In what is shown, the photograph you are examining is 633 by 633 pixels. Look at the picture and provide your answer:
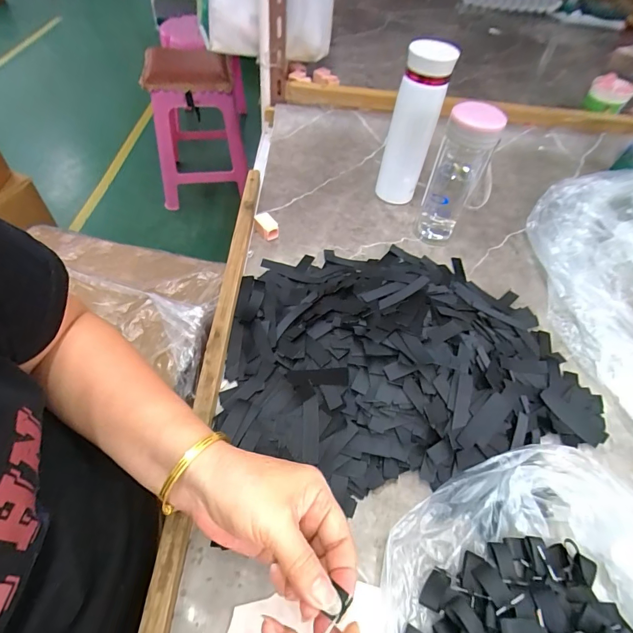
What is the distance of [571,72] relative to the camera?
1048 millimetres

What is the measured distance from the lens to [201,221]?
1.602 m

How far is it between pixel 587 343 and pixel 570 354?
24 millimetres

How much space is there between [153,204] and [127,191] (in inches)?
5.71

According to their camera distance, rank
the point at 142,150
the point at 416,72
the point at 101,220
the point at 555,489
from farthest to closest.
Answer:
1. the point at 101,220
2. the point at 142,150
3. the point at 416,72
4. the point at 555,489

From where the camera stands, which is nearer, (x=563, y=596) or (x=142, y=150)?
(x=563, y=596)

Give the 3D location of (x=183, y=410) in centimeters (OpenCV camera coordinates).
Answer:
(-9.7, 6.9, 28.1)

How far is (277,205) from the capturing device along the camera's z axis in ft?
2.015

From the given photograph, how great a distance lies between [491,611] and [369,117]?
2.724 ft

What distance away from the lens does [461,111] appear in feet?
1.538

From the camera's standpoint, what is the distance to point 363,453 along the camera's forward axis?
1.200 ft

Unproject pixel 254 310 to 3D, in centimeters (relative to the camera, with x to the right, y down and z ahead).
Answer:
(-7.8, -0.7, 47.8)

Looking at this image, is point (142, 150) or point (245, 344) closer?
point (245, 344)

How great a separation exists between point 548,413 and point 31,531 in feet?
1.492

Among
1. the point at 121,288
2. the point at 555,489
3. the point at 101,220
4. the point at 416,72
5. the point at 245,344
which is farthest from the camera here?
the point at 101,220

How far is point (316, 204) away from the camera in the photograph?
633mm

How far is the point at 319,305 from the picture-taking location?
449mm

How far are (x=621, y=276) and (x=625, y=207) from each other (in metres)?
0.174

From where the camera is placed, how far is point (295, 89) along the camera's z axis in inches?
31.12

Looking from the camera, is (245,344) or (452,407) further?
(245,344)

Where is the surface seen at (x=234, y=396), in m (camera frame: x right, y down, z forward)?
(-0.087, 0.085, 0.408)

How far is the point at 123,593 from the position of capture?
0.305 m

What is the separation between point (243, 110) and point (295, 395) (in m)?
1.999
